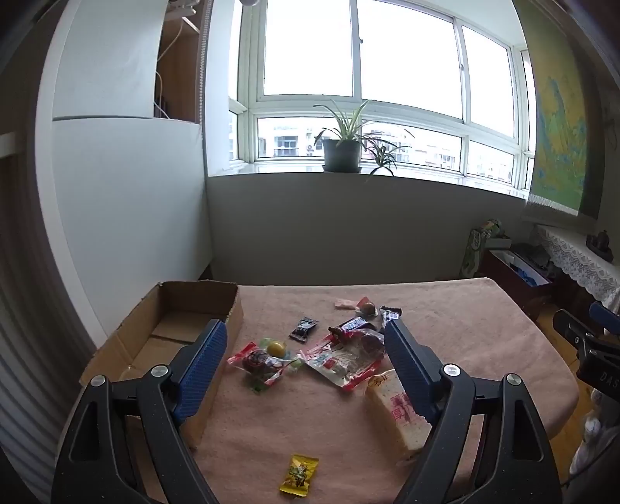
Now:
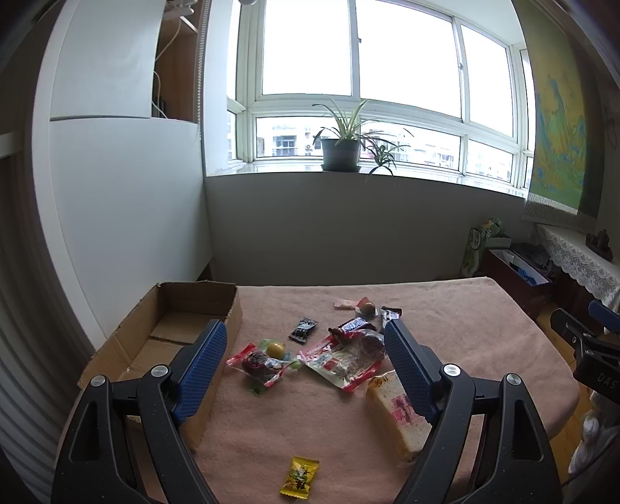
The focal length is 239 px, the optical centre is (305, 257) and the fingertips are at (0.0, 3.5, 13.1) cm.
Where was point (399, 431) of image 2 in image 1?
[398, 430]
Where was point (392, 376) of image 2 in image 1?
[391, 375]
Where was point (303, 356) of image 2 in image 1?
[303, 355]
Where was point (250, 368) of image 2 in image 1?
[250, 367]
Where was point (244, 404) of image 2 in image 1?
[244, 402]
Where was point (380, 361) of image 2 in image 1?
[379, 360]
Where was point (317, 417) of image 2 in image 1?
[316, 416]
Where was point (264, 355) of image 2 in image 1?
[264, 354]
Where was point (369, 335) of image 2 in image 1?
[369, 334]
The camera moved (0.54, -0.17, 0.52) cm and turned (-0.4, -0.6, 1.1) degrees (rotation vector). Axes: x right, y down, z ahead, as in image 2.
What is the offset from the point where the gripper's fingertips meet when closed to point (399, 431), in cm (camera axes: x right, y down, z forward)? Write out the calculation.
Same point in image 1: (398, 430)
Lens distortion: too large to triangulate
Depth ≈ 17.6 cm
Right of the camera ≈ 9.4 cm
Down from the camera ≈ 17.3 cm
From the fingertips = (right, down, depth) - fingertips = (9.4, 17.3, 17.6) - (0.0, 3.5, 13.1) = (9.4, 13.8, 4.5) cm
Between the fingers? no
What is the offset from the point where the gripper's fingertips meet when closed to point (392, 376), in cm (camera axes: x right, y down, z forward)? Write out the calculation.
Same point in image 1: (391, 375)
Lens distortion: too large to triangulate
Depth ≈ 24.0 cm
Right of the camera ≈ 10.1 cm
Down from the camera ≈ 13.9 cm
From the fingertips = (right, down, depth) - fingertips = (10.1, 13.9, 24.0) - (0.0, 3.5, 13.1) = (10.1, 10.4, 10.9) cm
Between the fingers? no
